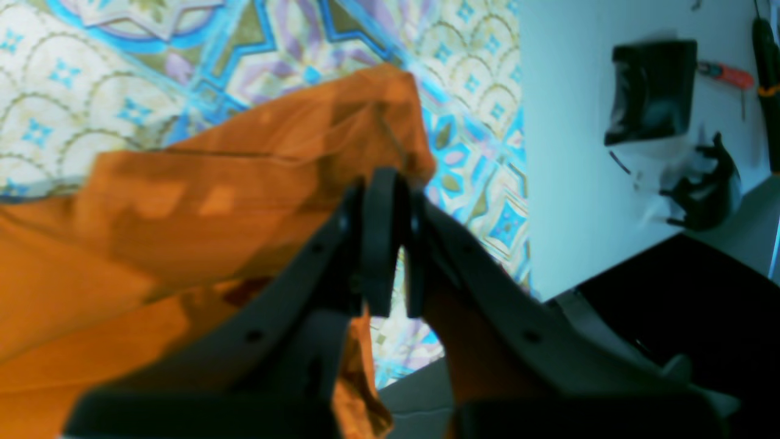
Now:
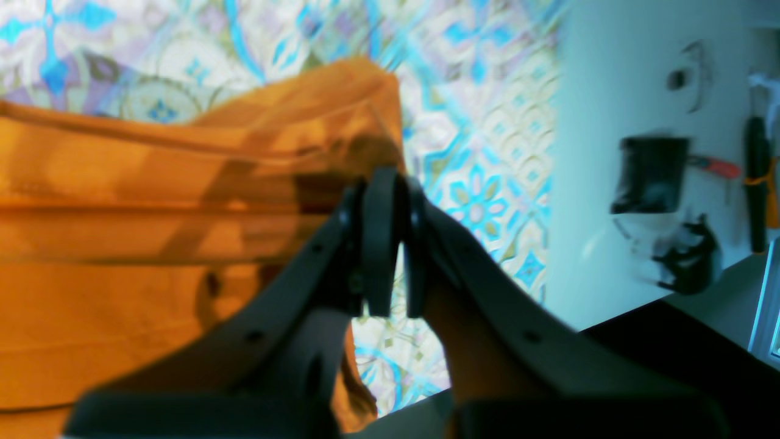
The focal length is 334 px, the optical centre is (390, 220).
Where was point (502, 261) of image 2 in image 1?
[471, 220]
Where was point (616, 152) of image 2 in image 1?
[607, 66]
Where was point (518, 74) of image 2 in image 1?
out of view
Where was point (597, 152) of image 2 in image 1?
[581, 71]
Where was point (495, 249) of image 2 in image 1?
[460, 206]
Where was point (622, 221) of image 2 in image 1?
[620, 153]
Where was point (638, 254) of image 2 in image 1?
[642, 190]
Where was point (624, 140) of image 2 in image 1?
[616, 50]
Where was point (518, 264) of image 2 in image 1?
[492, 220]
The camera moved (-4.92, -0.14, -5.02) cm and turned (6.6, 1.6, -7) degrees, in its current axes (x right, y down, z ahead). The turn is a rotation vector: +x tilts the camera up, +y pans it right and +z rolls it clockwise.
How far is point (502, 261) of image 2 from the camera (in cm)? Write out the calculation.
Same point in image 1: (471, 220)
Lens distortion: small
Without the rotation = (471, 220) rotated by (-6.6, -1.6, 7) degrees = (459, 268)
Disparity in x = 459 - 502 = -43 px
Pixels from centre = 459 - 390 = 69 px
Depth = (focal length * move right - pixels from centre * move ahead) / disparity = (334 * (-4.92) - 69 * (-5.02)) / (-43) = (-1643.28 - (-346.38)) / (-43) = -1296.9 / (-43) = 30.2 cm
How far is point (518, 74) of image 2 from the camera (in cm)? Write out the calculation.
Same point in image 1: out of view, so can't triangulate
Depth ≈ 26.2 cm
